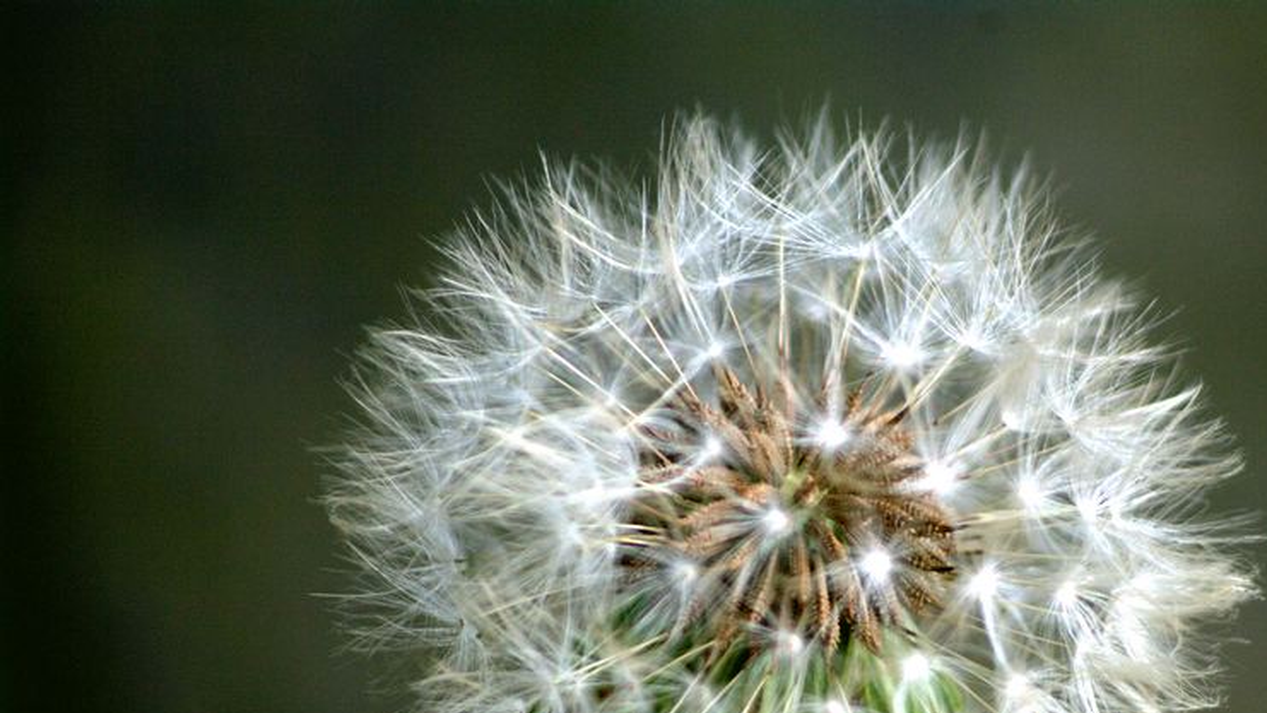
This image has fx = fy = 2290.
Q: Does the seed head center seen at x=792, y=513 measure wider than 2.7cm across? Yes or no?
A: No.
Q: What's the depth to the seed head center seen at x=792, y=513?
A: Roughly 11cm.
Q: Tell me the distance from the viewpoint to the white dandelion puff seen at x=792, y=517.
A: Roughly 11cm.
